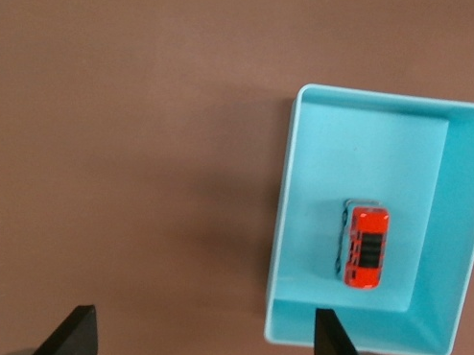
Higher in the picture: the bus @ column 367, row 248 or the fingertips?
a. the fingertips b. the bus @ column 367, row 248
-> b
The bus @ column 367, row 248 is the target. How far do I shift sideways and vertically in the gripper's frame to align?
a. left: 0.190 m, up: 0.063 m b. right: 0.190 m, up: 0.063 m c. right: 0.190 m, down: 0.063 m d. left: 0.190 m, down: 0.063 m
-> c
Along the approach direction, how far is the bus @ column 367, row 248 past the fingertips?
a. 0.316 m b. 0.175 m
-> a
